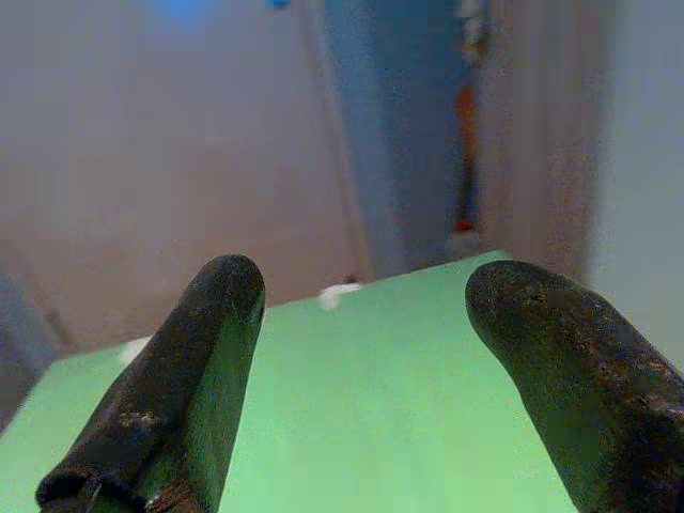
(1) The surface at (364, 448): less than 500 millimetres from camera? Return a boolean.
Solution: true
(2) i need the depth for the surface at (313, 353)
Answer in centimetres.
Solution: 44.0 centimetres
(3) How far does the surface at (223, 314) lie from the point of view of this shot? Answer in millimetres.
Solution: 77 millimetres
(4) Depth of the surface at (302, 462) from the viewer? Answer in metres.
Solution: 0.328 metres
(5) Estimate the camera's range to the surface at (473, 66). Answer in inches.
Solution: 31.0 inches
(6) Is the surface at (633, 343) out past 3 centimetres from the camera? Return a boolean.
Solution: true
